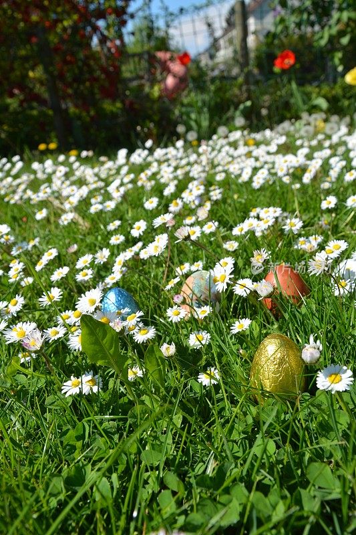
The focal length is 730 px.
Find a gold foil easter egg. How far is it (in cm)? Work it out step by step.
Position in the image: (278, 366)
Endpoints: (270, 334), (285, 395)
Span in pixels = sqrt((285 - 270)**2 + (395 - 334)**2) = 63 px
True span ~ 4.0 cm
Distance from the camera = focal length * true span / span in pixels = 730 * 4.0 / 63 = 46.3 cm
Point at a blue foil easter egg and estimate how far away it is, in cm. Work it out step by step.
Position in the image: (119, 301)
Endpoints: (103, 298), (138, 307)
Span in pixels = sqrt((138 - 103)**2 + (307 - 298)**2) = 36 px
True span ~ 2.9 cm
Distance from the camera = focal length * true span / span in pixels = 730 * 2.9 / 36 = 58.8 cm
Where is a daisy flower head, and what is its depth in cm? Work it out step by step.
Position in the image: (334, 378)
Endpoints: (316, 380), (352, 377)
Span in pixels = sqrt((352 - 316)**2 + (380 - 377)**2) = 36 px
True span ~ 2.1 cm
Distance from the camera = focal length * true span / span in pixels = 730 * 2.1 / 36 = 42.6 cm
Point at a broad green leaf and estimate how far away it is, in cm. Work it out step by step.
Position in the image: (101, 344)
Endpoints: (82, 315), (121, 372)
Span in pixels = sqrt((121 - 82)**2 + (372 - 315)**2) = 69 px
True span ~ 4.5 cm
Distance from the camera = focal length * true span / span in pixels = 730 * 4.5 / 69 = 47.6 cm
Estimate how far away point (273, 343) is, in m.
0.474
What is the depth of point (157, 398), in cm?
47.7
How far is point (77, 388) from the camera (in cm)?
49.3
